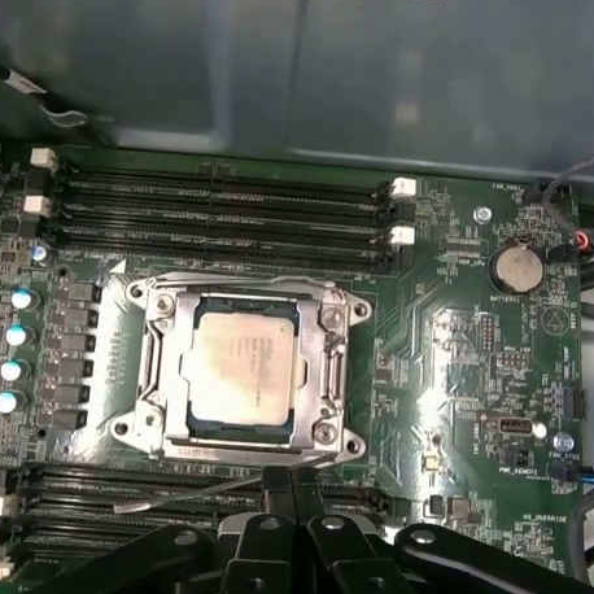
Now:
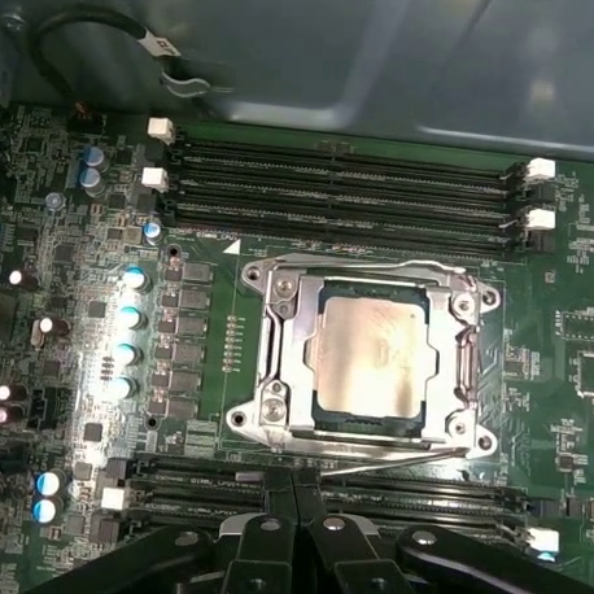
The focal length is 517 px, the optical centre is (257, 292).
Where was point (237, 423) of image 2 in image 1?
[120, 432]
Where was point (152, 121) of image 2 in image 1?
[34, 151]
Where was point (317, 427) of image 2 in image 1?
[191, 435]
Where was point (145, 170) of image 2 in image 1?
[28, 198]
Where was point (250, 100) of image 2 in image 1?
[134, 127]
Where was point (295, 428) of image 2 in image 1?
[171, 436]
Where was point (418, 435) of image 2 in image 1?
[286, 440]
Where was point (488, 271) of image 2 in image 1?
[361, 284]
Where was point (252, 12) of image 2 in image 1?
[100, 55]
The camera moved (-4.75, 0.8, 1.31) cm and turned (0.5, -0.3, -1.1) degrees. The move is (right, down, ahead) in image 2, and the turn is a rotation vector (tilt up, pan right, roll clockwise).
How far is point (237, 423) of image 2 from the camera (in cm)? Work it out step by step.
Match in image 1: (120, 432)
Lens distortion: small
Without the rotation = (120, 432) rotated by (-0.5, 0.3, 1.1) degrees = (120, 434)
Parallax in x = 120 - 237 = -117 px
Pixels from centre = 120 - 257 = -137 px
Depth = (focal length * move right - pixels from centre * move ahead) / parallax = (517 * (-4.75) - (-137) * 1.31) / (-117) = (-2455.75 - (-179.47)) / (-117) = -2276.28 / (-117) = 19.5 cm
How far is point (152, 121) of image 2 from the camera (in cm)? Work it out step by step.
Match in image 1: (34, 151)
Lens distortion: small
Without the rotation = (34, 151) rotated by (-0.5, 0.3, 1.1) degrees = (40, 152)
Parallax in x = 40 - 152 = -112 px
Pixels from centre = 40 - 257 = -217 px
Depth = (focal length * move right - pixels from centre * move ahead) / parallax = (517 * (-4.75) - (-217) * 1.31) / (-112) = (-2455.75 - (-284.27)) / (-112) = -2171.48 / (-112) = 19.4 cm
